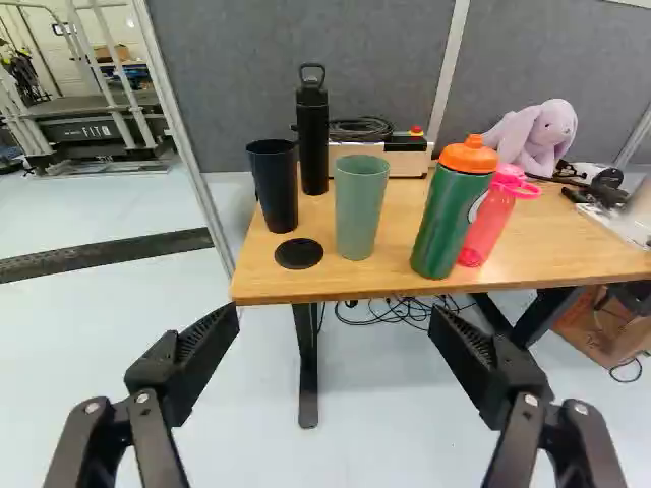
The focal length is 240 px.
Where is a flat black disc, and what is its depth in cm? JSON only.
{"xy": [298, 253], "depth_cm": 46.0}
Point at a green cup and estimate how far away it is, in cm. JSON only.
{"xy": [358, 208], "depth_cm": 37.3}
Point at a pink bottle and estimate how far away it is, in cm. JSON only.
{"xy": [491, 224], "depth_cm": 38.1}
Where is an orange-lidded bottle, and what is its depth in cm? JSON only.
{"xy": [451, 215], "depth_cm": 33.4}
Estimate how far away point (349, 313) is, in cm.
120.0
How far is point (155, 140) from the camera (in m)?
2.394
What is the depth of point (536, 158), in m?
0.719
